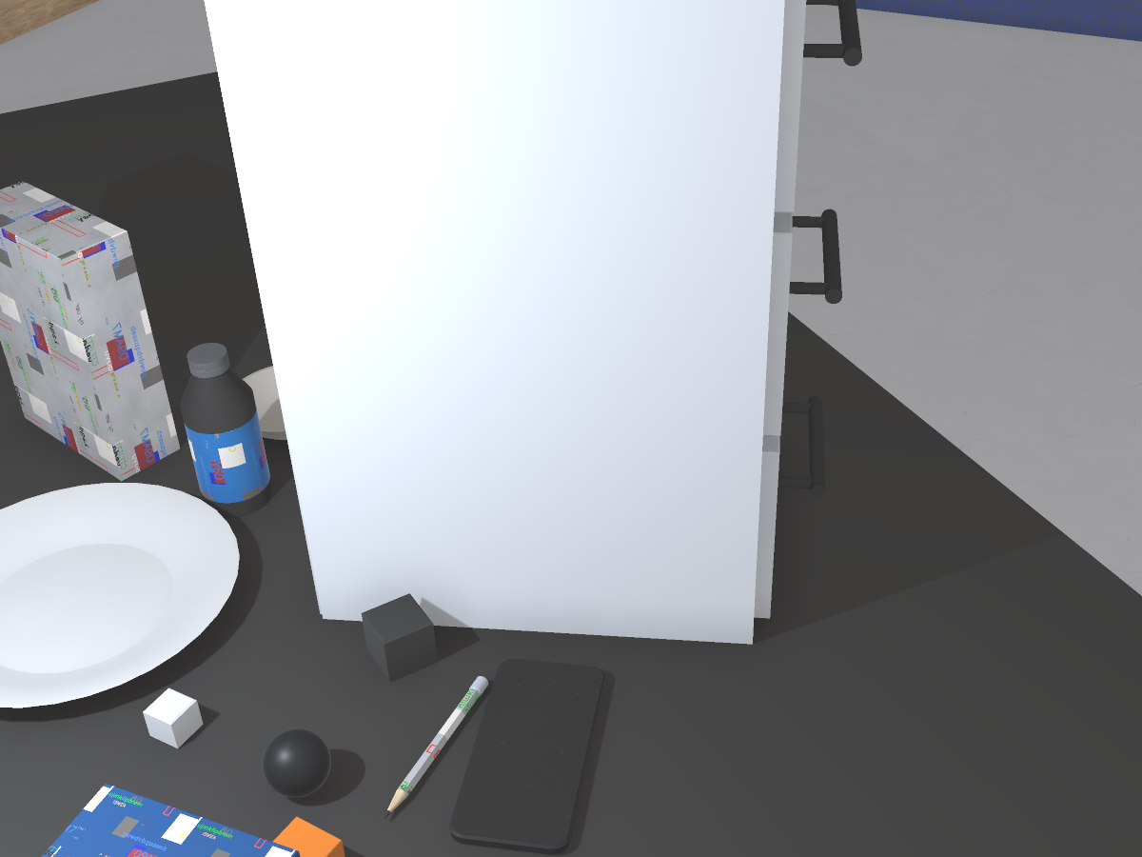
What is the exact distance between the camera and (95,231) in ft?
3.57

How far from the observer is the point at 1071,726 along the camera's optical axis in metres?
0.91

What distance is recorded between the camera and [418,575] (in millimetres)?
989

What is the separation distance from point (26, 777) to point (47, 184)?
0.95 metres

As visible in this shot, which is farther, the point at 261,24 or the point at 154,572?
the point at 154,572

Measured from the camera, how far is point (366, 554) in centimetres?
98.4

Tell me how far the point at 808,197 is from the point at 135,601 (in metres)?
2.13

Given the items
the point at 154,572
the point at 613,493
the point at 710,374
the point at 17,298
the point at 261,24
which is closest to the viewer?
the point at 261,24

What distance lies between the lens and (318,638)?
1.01m

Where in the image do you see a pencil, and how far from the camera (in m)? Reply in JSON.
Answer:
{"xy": [438, 743], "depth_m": 0.911}

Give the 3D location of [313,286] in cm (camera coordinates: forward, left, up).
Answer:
(86.2, 15.8, 8.7)

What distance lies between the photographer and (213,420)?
1074 mm

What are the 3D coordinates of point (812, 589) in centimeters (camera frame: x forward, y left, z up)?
(103.1, -17.7, -11.9)

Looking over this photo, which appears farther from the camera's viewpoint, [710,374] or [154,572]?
[154,572]

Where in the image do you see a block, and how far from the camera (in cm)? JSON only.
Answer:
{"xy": [173, 718], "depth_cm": 91.6}

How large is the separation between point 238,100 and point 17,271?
1.353ft

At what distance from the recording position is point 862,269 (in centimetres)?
265.3

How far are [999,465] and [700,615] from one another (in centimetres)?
129.3

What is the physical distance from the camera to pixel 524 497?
937 millimetres
